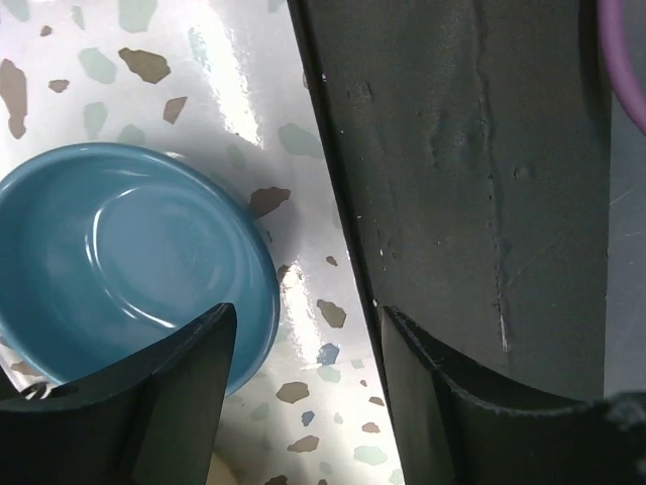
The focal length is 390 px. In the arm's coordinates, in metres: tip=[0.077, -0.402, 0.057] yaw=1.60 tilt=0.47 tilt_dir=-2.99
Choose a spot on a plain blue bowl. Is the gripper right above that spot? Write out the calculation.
Plain blue bowl: at (122, 243)
Going straight down, the gripper lands at: (317, 261)
Offset right in the picture ~ -0.090 m
Offset up in the picture ~ 0.013 m
Picture right, in the arm's axes = (cos(yaw), sin(yaw)) = (cos(1.60), sin(1.60)) = (-0.029, 1.000)
Picture up, in the arm's axes = (-sin(yaw), cos(yaw)) = (-1.000, -0.029)
Move = offset right * picture right + offset up * picture up = -0.090 * (-0.029, 1.000) + 0.013 * (-1.000, -0.029) = (-0.010, -0.090) m
Target = tip + move = (0.077, -0.402) + (-0.010, -0.090) = (0.067, -0.492) m
Distance to move = sqrt((-0.010)**2 + (-0.090)**2) = 0.091 m
Lined up (within 0.02 m)? 0.091 >= 0.02, so no
